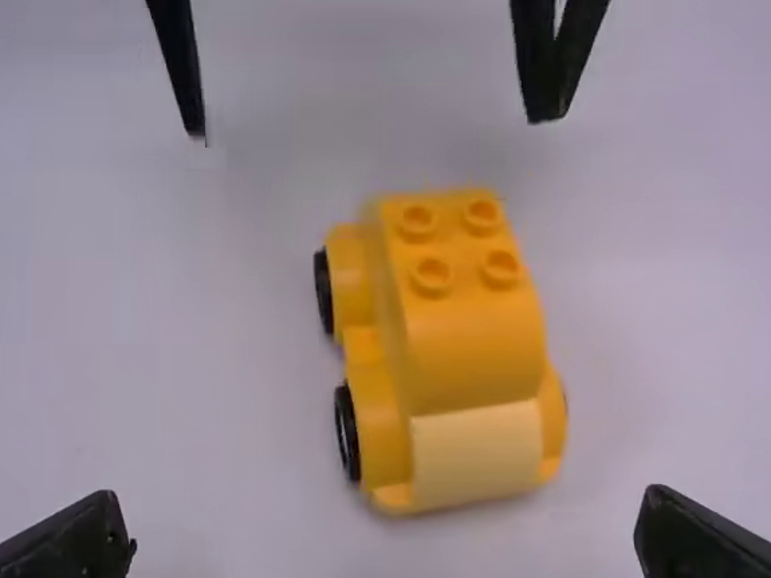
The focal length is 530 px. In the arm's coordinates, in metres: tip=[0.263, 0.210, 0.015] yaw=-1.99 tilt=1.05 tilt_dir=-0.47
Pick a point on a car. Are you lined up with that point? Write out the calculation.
Car: at (464, 339)
Going straight down, the gripper lands at: (365, 571)
Error right in the picture ≈ 0.020 m
Error up in the picture ≈ 0.041 m
Picture right, in the arm's axes = (cos(yaw), sin(yaw)) = (cos(-1.99), sin(-1.99)) = (-0.407, -0.913)
Picture up, in the arm's axes = (-sin(yaw), cos(yaw)) = (0.913, -0.407)
Move = error right × picture right + error up × picture up = 0.020 × (-0.407, -0.913) + 0.041 × (0.913, -0.407) = (0.029, -0.035) m
Goal = tip + move = (0.263, 0.210) + (0.029, -0.035) = (0.292, 0.175) m
Length of the move = √(0.029² + (-0.035)²) = 0.045 m
Lined up (within 0.02 m)? 0.045 ≥ 0.02, so no
